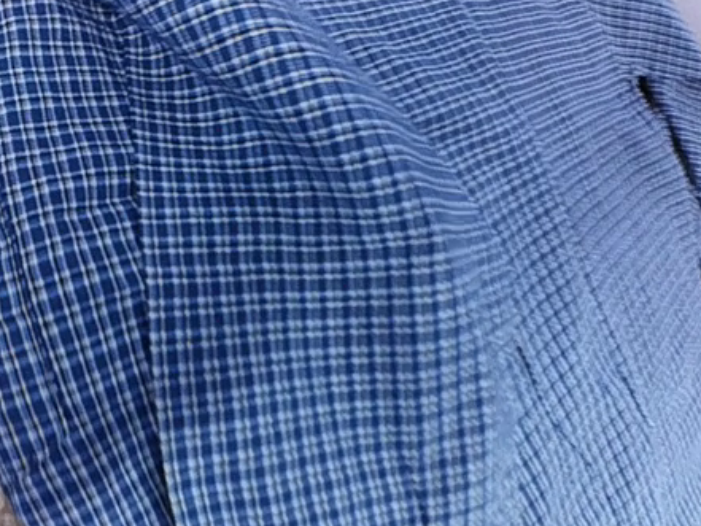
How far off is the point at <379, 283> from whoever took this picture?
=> Depth: 16.5 cm.
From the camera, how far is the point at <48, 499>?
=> It's roughly 11.7 cm from the lens.
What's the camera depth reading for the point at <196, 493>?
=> Roughly 13.9 cm.
